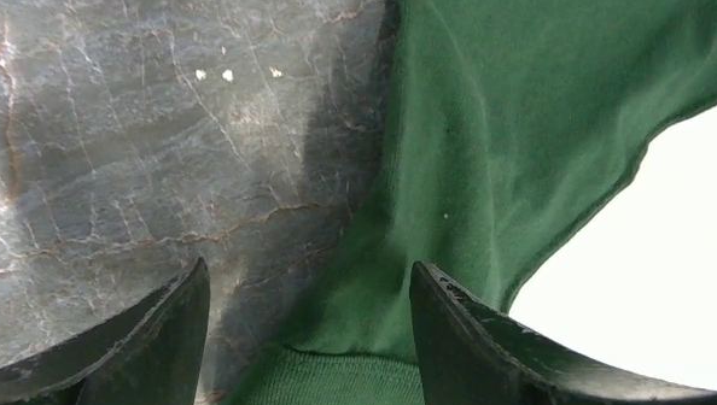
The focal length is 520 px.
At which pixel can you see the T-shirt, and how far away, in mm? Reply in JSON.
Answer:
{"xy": [546, 65], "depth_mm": 182}

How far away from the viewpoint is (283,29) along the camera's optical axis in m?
0.141

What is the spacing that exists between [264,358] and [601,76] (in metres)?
0.151

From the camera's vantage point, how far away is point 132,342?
3.38 inches

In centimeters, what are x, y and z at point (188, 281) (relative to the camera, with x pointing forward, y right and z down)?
(12.3, -4.1, 1.9)

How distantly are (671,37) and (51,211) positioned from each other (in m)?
0.220

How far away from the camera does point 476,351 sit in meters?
0.090

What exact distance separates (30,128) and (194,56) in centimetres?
4.3

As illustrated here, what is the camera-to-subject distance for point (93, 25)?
119mm

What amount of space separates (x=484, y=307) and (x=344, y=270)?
0.044 m

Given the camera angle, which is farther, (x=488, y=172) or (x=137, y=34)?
(x=488, y=172)

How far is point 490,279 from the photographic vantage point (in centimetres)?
16.9

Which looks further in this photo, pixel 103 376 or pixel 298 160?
pixel 298 160

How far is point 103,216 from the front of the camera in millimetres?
131

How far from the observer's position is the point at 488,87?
17.2cm

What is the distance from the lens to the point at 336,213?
0.164 m

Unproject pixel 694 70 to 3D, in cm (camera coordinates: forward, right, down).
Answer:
(21.4, 13.1, -5.2)

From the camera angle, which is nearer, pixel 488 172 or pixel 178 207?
pixel 178 207
